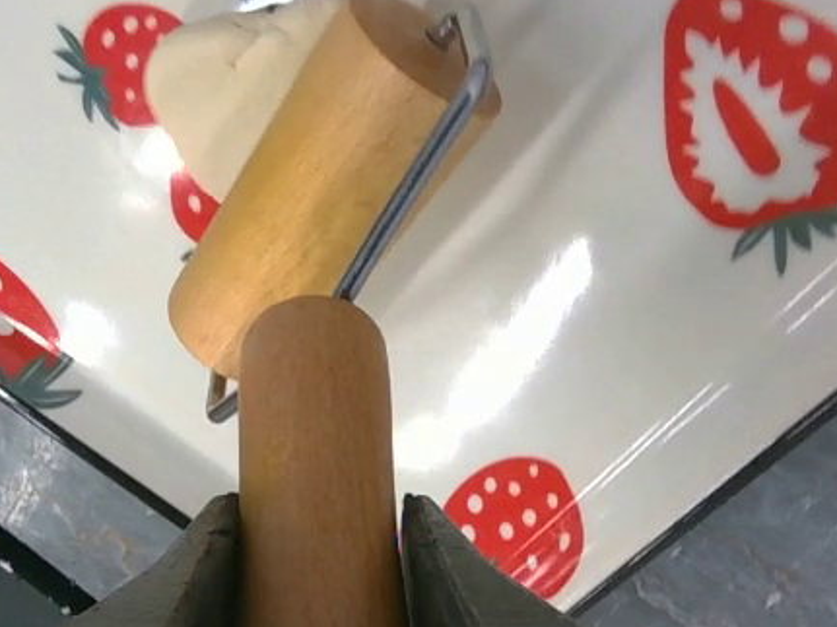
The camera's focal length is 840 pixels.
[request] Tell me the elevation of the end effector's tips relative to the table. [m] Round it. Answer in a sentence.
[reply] I'd estimate 0.11 m.
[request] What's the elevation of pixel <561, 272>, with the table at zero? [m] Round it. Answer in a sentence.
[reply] It's 0.00 m up.
